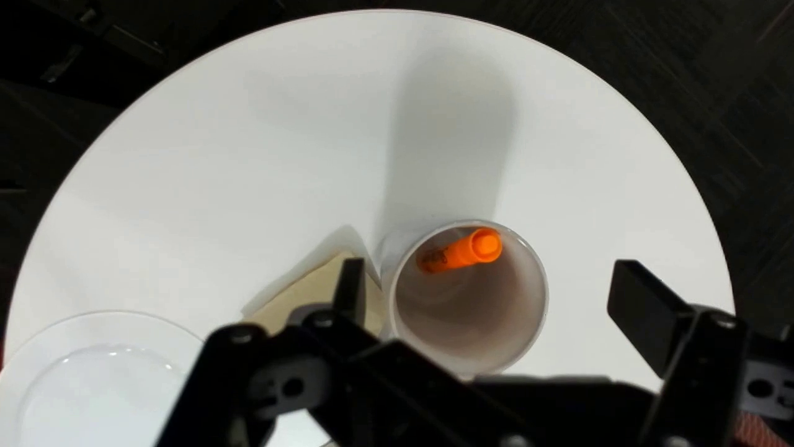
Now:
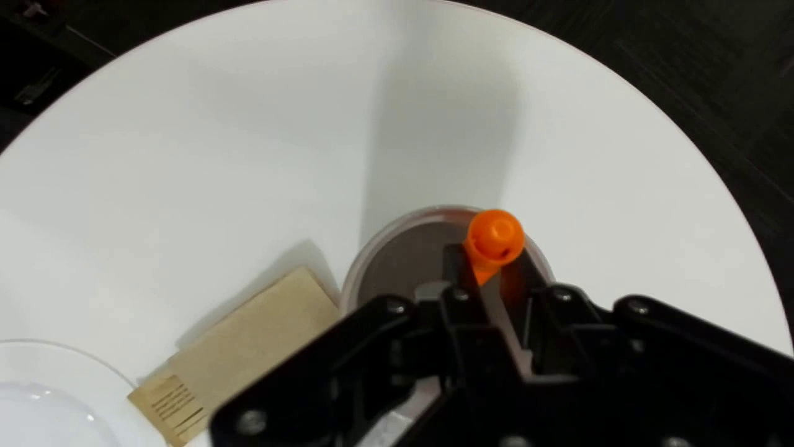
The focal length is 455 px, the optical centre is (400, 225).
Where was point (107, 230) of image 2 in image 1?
[178, 219]
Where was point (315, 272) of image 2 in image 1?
[353, 252]
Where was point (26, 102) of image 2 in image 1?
[50, 80]
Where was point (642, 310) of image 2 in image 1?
on the gripper
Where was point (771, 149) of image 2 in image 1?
[743, 113]
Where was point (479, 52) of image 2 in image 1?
[490, 63]
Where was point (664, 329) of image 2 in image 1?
on the gripper
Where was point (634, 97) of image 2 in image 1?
[618, 102]
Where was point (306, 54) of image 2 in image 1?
[343, 66]
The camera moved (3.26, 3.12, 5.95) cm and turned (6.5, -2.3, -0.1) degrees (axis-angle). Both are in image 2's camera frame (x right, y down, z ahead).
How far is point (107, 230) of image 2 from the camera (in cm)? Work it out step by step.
Same point in image 1: (178, 219)
Lens distortion: small
Without the rotation = (178, 219) rotated by (-6.5, 2.3, 0.1) degrees = (199, 270)
Shift in x = 199 - 107 = 92 px
Pixels from centre = 199 - 400 = -201 px
Depth = (focal length * move right - pixels from centre * move ahead) / shift = (455 * 3.26 - (-201) * 5.95) / 92 = (1483.3 - (-1195.95)) / 92 = 2679.25 / 92 = 29.1 cm
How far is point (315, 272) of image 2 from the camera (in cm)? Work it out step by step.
Same point in image 1: (353, 252)
Lens distortion: small
Without the rotation = (353, 252) rotated by (-6.5, 2.3, 0.1) degrees = (371, 304)
Shift in x = 371 - 315 = 56 px
Pixels from centre = 371 - 400 = -29 px
Depth = (focal length * move right - pixels from centre * move ahead) / shift = (455 * 3.26 - (-29) * 5.95) / 56 = (1483.3 - (-172.55)) / 56 = 1655.85 / 56 = 29.6 cm
